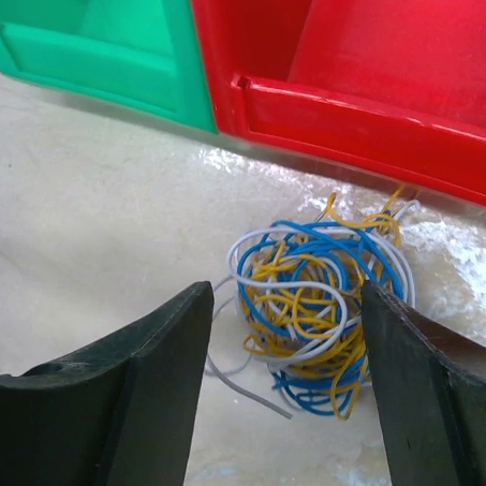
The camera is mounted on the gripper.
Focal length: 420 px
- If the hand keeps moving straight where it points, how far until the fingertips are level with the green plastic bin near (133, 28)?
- ~5.4 in
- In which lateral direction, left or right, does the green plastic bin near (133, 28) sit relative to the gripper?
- left
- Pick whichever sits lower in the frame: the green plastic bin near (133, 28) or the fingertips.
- the fingertips
